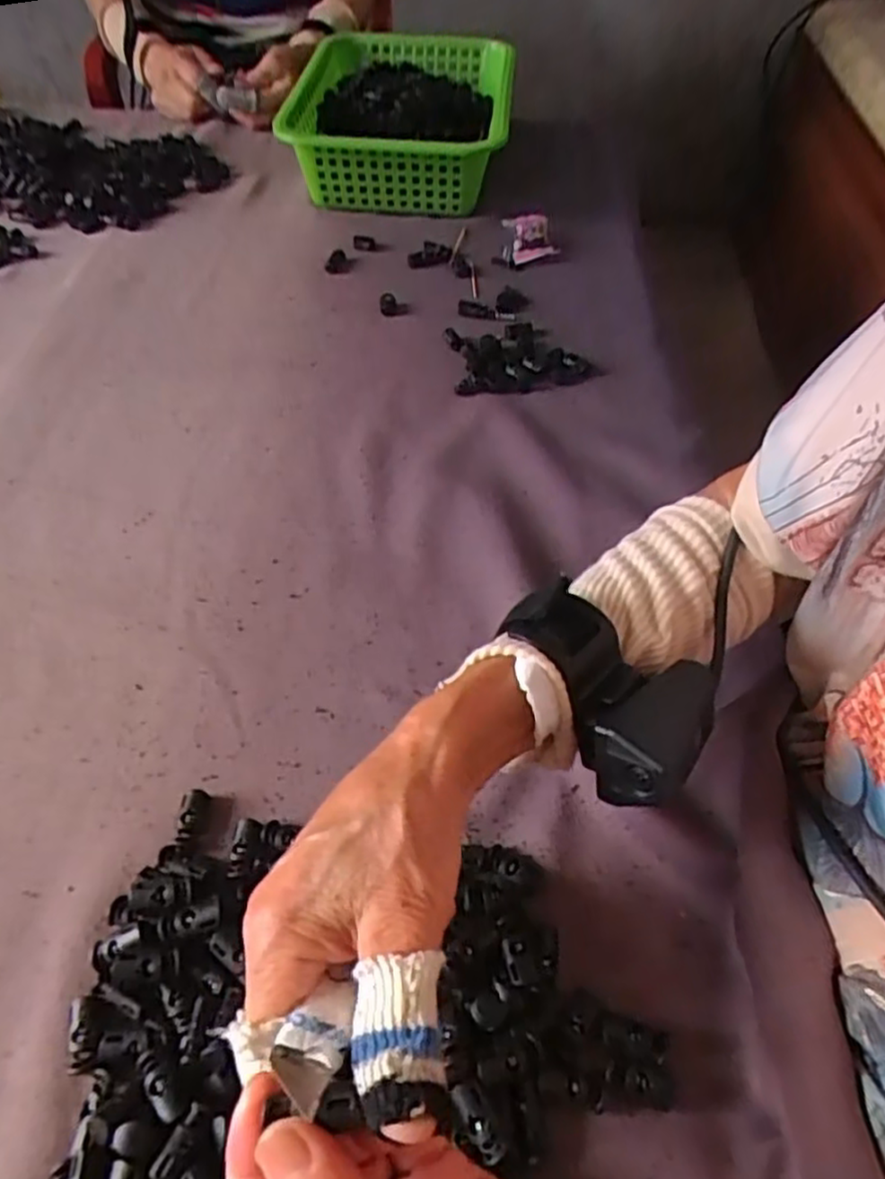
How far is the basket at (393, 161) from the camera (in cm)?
72.7
